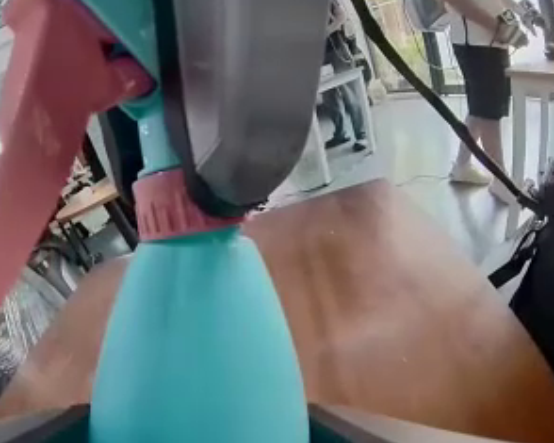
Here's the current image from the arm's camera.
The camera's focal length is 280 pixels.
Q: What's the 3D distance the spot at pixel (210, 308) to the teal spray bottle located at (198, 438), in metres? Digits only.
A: 0.029
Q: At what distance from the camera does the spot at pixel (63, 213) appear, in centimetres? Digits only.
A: 126.0
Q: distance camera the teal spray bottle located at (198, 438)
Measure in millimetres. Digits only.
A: 48
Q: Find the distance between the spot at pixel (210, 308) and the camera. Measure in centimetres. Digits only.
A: 5.9
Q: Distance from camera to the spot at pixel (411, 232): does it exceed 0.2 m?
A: Yes
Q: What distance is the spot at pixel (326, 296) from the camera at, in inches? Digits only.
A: 11.0
